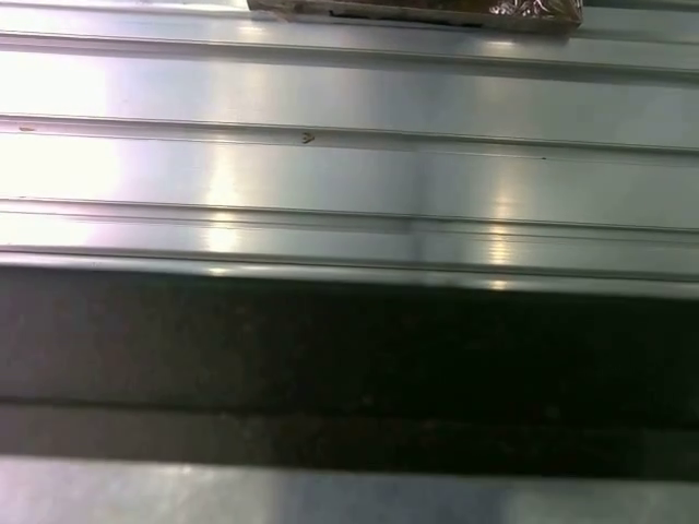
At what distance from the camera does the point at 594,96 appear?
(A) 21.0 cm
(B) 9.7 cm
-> A
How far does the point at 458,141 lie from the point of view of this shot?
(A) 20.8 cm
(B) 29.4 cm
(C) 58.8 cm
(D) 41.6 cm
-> A
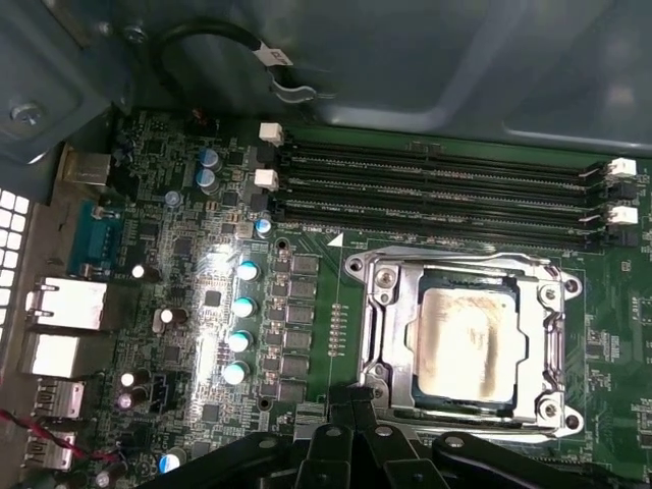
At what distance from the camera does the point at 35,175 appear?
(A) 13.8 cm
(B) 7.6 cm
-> A
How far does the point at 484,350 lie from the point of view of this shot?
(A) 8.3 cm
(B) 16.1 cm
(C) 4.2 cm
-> B
